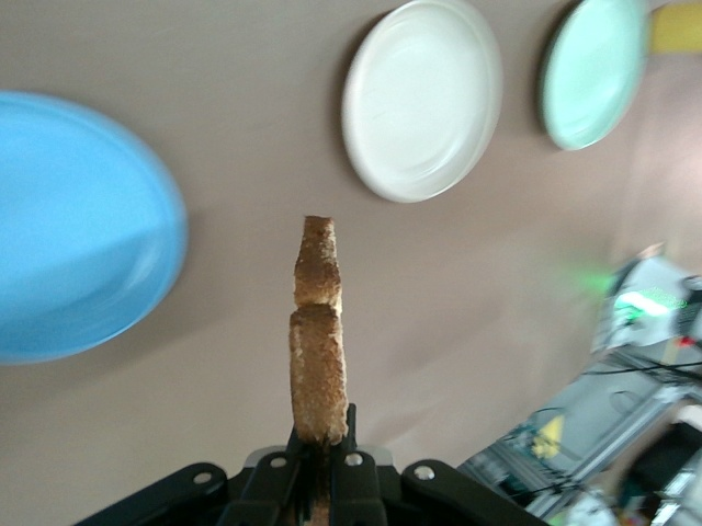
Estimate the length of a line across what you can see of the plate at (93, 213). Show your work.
Real span ≈ 19.0 cm
Opposite edges: (93, 111), (93, 345)
Span in the image = 345 - 111 = 234 px
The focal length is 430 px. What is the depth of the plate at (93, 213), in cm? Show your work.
Distance = focal length × real span / span in the image = 430 × 19.0 / 234 = 34.9 cm
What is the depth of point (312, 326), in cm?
13.9
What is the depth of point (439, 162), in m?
0.503
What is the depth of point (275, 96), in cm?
38.4
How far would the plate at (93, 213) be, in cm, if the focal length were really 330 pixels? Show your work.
Distance = focal length × real span / span in the image = 330 × 19.0 / 234 = 26.8 cm
